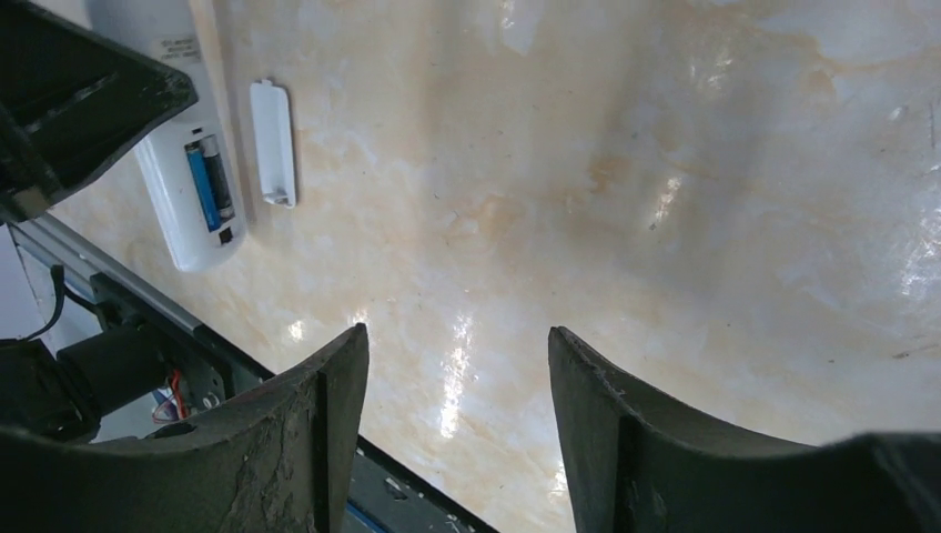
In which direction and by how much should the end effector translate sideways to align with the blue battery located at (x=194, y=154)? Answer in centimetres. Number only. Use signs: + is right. -13.4
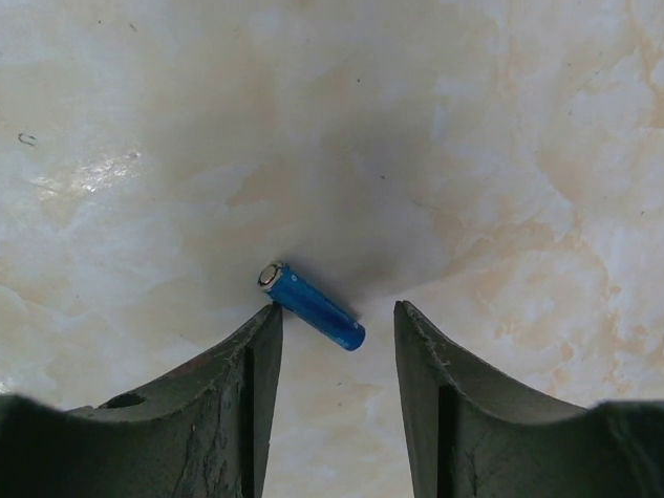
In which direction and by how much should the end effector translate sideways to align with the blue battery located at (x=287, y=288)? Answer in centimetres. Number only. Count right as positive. -1.5
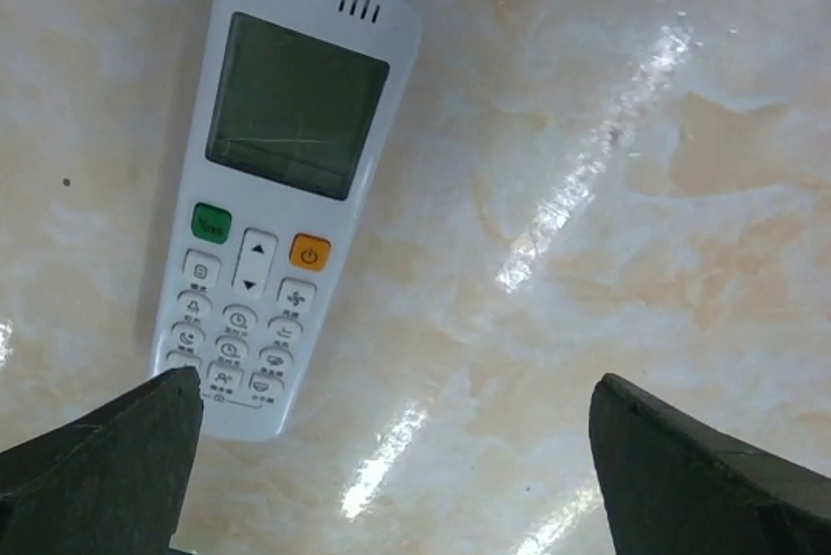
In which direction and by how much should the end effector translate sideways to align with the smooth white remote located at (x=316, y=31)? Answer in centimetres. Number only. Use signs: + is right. -1.6
